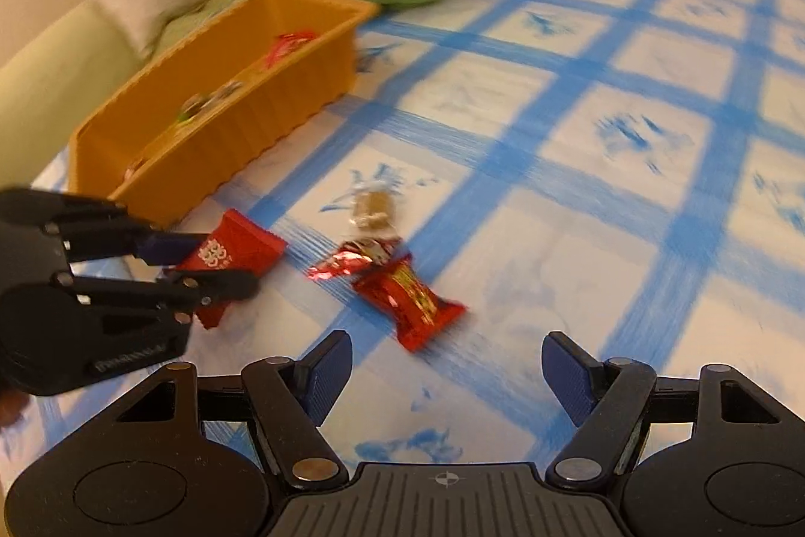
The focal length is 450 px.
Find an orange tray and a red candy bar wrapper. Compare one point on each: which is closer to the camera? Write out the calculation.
Orange tray: at (195, 157), depth ≈ 26.9 cm
Red candy bar wrapper: at (392, 287), depth ≈ 20.3 cm
Depths: 20.3 < 26.9
Answer: red candy bar wrapper
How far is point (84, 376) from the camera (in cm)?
12.2
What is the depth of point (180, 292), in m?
0.175
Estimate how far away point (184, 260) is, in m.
0.219
